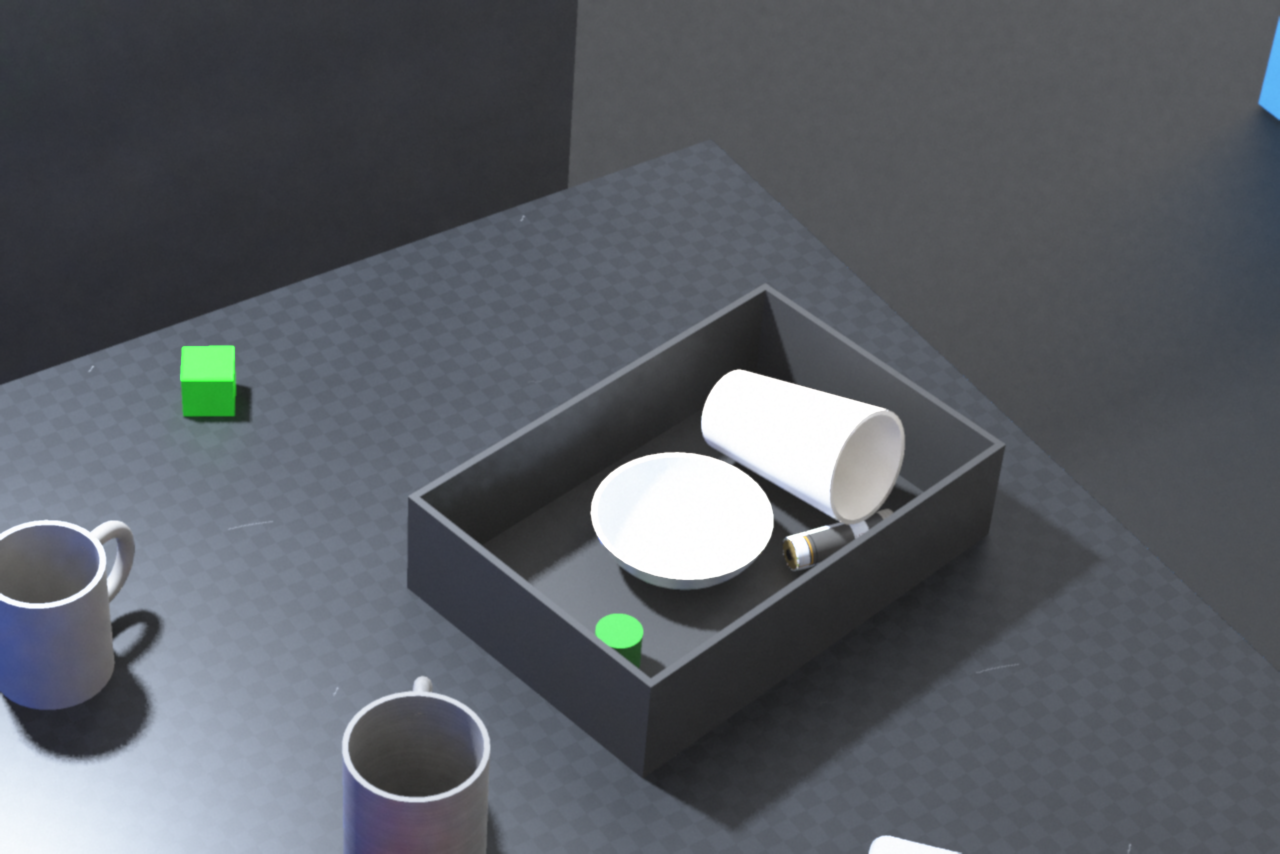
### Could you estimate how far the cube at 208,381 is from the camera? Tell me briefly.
About 1.84 m from the camera.

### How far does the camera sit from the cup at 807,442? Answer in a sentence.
That's 1.76 m.

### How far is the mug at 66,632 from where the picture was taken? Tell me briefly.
Approximately 1.63 m.

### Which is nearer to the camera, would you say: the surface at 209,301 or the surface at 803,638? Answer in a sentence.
That's the surface at 803,638.

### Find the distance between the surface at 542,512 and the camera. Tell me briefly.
Somewhere near 1.81 m.

